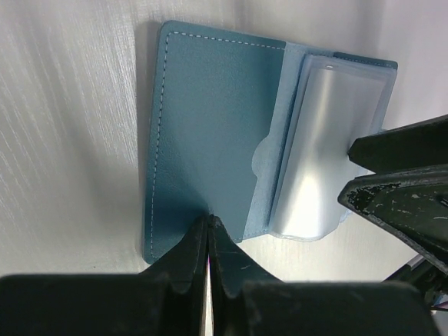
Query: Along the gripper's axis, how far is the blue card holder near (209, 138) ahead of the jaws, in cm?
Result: 1.9
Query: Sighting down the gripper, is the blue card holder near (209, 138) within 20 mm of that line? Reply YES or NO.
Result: NO
